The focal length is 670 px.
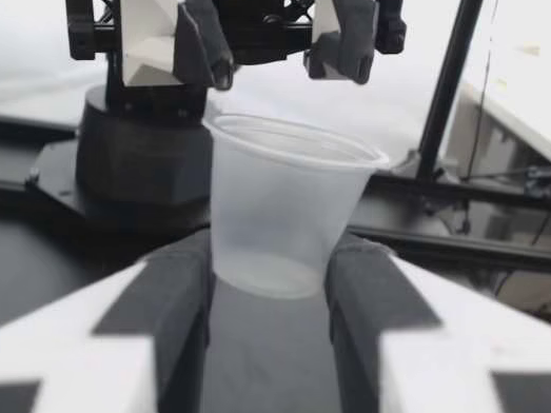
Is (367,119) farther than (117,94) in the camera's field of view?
Yes

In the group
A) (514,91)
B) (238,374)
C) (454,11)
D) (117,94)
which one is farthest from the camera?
(514,91)

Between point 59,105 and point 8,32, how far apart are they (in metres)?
0.109

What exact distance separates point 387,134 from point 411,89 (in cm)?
6.6

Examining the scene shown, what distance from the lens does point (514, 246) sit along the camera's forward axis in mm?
659

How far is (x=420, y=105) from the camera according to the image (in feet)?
2.760

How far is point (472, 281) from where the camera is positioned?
60.7 centimetres

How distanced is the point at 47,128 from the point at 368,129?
0.397 m

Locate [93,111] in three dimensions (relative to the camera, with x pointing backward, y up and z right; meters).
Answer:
(-0.554, 0.079, -0.150)

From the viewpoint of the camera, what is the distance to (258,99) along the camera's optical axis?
0.922 metres

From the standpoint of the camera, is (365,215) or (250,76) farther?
(250,76)

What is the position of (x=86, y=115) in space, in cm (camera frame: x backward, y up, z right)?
(-56.3, 7.6, -15.8)

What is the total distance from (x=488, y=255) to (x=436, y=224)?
83 millimetres

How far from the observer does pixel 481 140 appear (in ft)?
4.418

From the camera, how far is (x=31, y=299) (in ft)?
1.480

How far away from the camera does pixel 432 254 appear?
0.634 m

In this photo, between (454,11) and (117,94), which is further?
(454,11)

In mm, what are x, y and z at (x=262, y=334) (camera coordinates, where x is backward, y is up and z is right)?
(-460, -88, -9)

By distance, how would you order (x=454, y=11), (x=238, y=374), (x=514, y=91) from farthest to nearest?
(x=514, y=91) > (x=454, y=11) > (x=238, y=374)

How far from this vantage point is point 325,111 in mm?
891

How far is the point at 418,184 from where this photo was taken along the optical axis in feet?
2.567

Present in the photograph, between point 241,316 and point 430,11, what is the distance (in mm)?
496

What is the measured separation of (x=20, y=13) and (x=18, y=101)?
110 mm
